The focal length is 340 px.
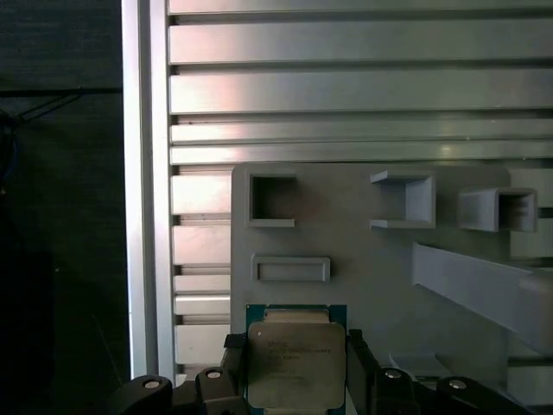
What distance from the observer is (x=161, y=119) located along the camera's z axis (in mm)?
273

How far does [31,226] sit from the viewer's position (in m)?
1.127

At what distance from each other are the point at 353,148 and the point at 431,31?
11.3cm

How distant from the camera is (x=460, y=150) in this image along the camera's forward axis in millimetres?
272

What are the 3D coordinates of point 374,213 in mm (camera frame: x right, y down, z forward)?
(77, 2, 266)

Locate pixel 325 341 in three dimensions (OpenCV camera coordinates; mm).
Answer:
(22, 56, 148)

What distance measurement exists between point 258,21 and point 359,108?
0.352 feet

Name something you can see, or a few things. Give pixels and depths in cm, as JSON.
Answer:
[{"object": "cpu", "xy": [296, 363], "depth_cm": 14.8}, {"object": "grey holder plate", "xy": [363, 250], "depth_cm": 26.6}]

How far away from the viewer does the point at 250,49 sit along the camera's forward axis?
0.272 m

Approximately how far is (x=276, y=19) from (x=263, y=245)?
0.181 m

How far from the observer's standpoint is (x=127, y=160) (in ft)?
0.893

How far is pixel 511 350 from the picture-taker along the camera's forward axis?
0.274 m

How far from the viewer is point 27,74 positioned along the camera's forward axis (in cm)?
115.7

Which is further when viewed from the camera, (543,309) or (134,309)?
(134,309)

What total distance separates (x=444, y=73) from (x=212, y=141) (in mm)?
193

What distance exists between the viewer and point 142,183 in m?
0.272

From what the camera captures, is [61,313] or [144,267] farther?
[61,313]

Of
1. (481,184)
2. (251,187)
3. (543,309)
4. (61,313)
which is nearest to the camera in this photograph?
(543,309)
